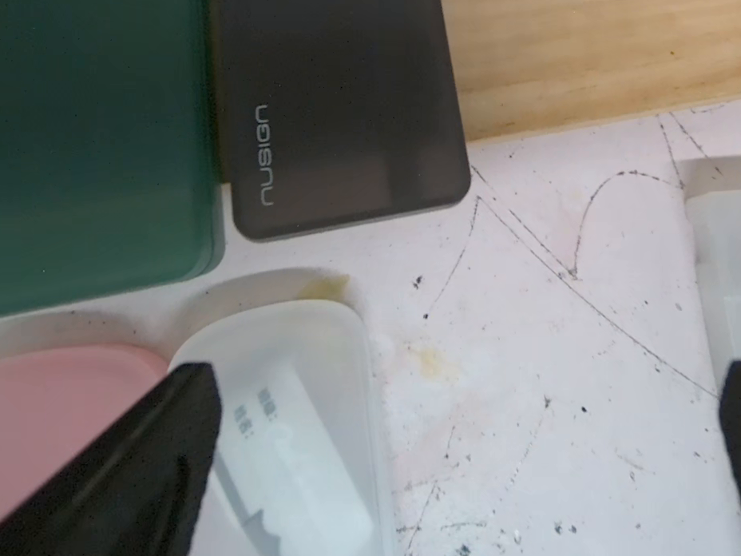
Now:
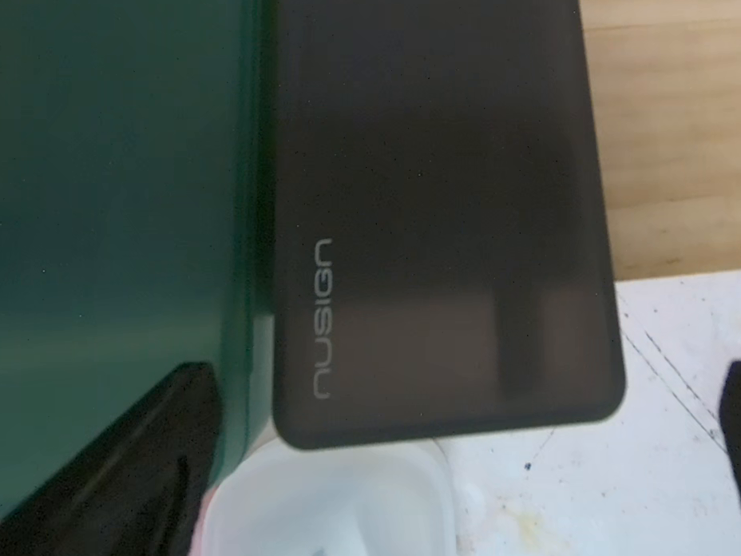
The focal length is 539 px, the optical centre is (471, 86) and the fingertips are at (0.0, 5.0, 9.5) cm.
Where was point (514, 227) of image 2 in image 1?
[394, 96]
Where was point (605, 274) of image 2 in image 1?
[458, 128]
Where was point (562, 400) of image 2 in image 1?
[430, 195]
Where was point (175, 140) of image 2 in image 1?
[142, 55]
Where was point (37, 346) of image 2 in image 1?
[48, 201]
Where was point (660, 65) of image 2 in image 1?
out of view
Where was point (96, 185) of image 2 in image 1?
[82, 92]
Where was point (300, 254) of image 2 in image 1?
[244, 115]
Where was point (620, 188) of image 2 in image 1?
[471, 79]
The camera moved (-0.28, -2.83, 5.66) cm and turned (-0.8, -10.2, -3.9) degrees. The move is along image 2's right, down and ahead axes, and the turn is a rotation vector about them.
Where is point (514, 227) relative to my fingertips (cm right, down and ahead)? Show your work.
Match in image 1: (394, 96)
Lens distortion: small
With the camera's turn undone = (394, 96) rotated by (0.8, 10.2, 3.9) degrees = (490, 86)
Disparity in y = 86 - 227 = -141 px
Pixels from centre = 86 - 86 = 0 px
Depth = (focal length × move down - pixels from centre × move ahead) / disparity = (539 × (-2.83) - 0 × 5.66) / (-141) = (-1525.37 - 0) / (-141) = -1525.37 / (-141) = 10.8 cm
Right of the camera ≈ 0.9 cm
Down from the camera ≈ 2.7 cm
Offset = (right, down, depth) - fingertips = (0.9, 2.7, 10.8) - (0.0, 5.0, 9.5) = (0.9, -2.3, 1.3) cm
Between the fingers? no
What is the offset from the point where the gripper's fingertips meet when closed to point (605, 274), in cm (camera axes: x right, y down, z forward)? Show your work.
Match in image 1: (458, 128)
Lens distortion: small
With the camera's turn undone = (458, 128) rotated by (0.8, 10.2, 3.9) degrees = (552, 123)
Disparity in y = 123 - 274 = -151 px
Pixels from centre = 123 - 86 = 37 px
Depth = (focal length × move down - pixels from centre × move ahead) / disparity = (539 × (-2.83) - 37 × 5.66) / (-151) = (-1525.37 - 209.42) / (-151) = -1734.79 / (-151) = 11.5 cm
Right of the camera ≈ 2.9 cm
Down from the camera ≈ 3.8 cm
Offset = (right, down, depth) - fingertips = (2.9, 3.8, 11.5) - (0.0, 5.0, 9.5) = (2.9, -1.2, 2.0) cm
Between the fingers? no
